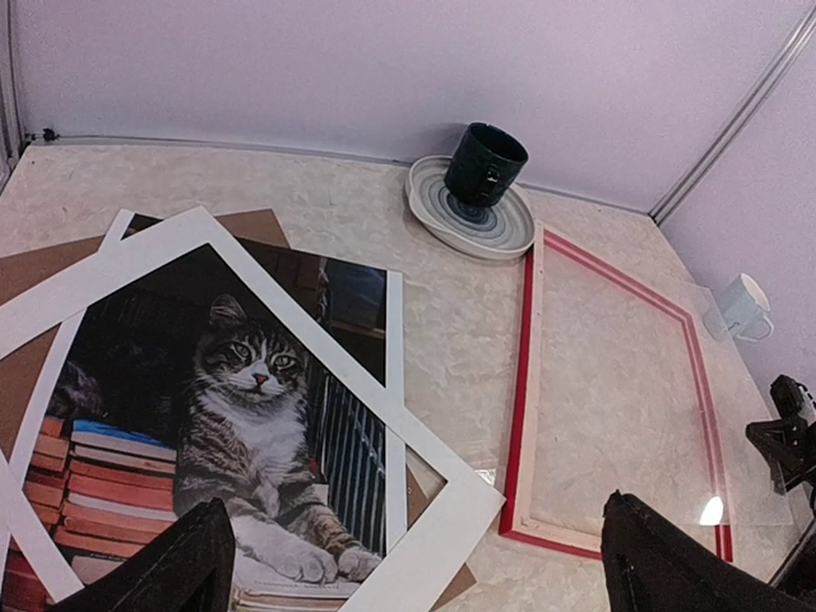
left or right of the gripper, the brown cardboard board at (29, 268)?
Left
Forward gap along the tool axis between gripper tips and the brown cardboard board at (29, 268) (mm)? Roughly is fine.
Around 228 millimetres
